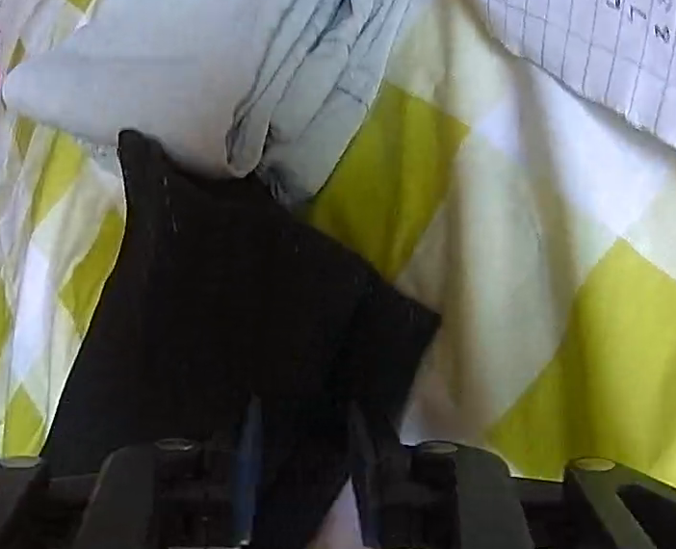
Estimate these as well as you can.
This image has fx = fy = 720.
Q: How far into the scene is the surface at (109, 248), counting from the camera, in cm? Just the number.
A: 31.8
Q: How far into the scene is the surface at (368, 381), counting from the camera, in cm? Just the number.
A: 16.9
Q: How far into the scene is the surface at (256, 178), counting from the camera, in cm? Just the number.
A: 21.3
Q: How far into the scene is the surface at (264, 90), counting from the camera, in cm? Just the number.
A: 21.3
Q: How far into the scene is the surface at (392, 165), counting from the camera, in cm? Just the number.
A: 21.2
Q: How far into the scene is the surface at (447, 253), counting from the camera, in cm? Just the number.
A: 18.2
